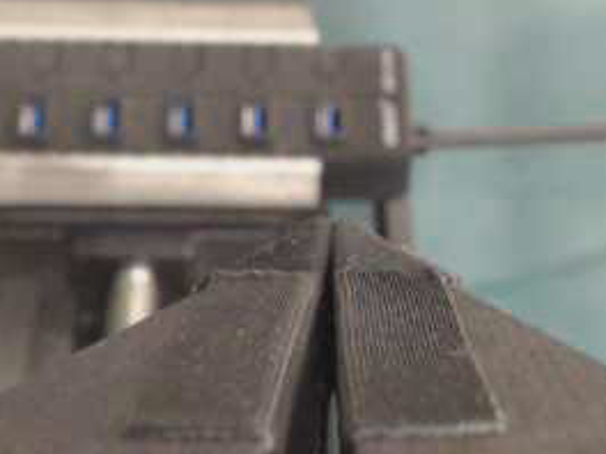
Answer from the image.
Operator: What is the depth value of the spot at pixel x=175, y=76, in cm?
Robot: 42.3 cm
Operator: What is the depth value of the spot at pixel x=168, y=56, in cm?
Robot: 42.9 cm
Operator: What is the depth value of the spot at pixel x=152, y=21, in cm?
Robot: 44.5 cm
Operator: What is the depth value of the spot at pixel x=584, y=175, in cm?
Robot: 47.3 cm
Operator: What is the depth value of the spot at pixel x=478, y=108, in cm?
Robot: 48.9 cm
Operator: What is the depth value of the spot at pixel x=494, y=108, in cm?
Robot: 48.9 cm
